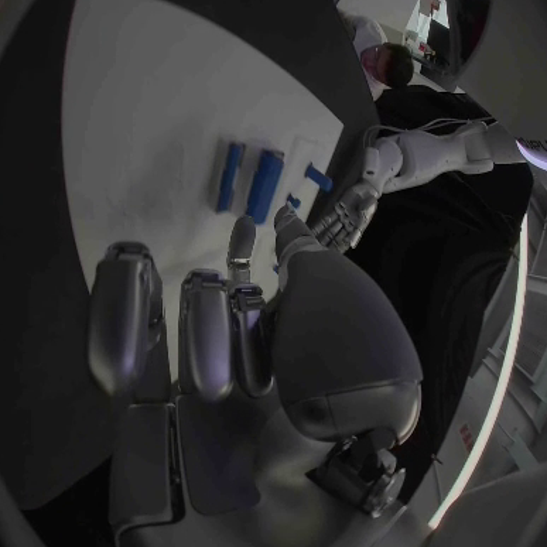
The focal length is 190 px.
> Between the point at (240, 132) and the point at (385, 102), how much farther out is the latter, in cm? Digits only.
81.5
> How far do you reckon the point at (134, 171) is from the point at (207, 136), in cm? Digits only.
5.9
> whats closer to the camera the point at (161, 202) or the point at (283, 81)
point at (161, 202)
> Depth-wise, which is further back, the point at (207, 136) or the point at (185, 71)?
point at (207, 136)
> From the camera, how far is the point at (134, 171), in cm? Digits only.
9.7
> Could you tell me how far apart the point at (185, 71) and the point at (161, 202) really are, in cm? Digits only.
7.8
